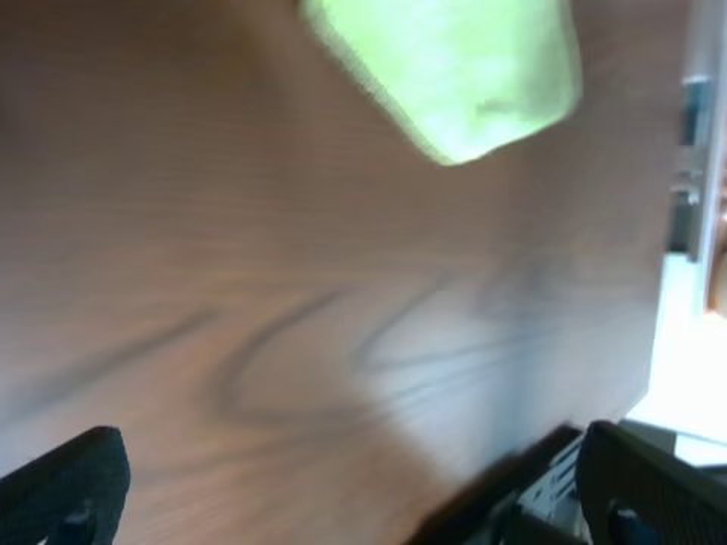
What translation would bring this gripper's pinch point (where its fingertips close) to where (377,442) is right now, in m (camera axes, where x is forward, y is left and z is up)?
(0.232, -0.014, -0.079)

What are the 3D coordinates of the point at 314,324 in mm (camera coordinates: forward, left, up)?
(271, 27, -29)

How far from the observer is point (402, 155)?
0.306m

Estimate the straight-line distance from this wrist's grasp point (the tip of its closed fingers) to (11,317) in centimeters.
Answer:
13.8

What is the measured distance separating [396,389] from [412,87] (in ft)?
0.643

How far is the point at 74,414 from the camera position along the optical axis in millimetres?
184

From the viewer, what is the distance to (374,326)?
30.8cm

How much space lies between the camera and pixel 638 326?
0.780m

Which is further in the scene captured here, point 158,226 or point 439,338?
point 439,338

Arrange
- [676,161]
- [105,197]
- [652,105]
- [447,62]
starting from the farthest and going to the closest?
[676,161] → [652,105] → [447,62] → [105,197]

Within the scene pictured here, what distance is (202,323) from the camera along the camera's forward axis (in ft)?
0.722

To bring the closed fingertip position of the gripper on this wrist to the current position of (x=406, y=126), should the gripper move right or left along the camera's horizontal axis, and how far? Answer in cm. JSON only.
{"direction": "right", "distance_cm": 3.1}

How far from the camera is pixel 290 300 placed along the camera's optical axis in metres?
0.256

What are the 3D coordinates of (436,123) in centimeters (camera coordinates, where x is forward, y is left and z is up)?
(32.7, -4.8, 9.9)

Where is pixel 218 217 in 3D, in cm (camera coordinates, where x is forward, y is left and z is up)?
(22.0, 6.5, 2.5)

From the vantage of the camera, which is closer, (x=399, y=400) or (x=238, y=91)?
(x=238, y=91)

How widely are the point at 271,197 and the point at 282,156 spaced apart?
0.83 inches

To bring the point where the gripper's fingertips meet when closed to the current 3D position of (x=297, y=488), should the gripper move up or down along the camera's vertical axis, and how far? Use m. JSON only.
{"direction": "down", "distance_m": 0.089}

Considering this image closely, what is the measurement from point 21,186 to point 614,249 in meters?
0.645

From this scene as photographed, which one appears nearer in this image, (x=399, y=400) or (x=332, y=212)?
(x=332, y=212)

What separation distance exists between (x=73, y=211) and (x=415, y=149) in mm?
205

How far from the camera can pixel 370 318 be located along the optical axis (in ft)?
1.000

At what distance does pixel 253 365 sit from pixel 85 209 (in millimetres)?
107

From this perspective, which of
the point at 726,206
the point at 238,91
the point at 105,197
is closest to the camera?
the point at 105,197

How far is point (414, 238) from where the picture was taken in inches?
12.85

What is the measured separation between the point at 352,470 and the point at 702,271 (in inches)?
40.64

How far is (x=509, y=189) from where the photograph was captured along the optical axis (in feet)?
1.351
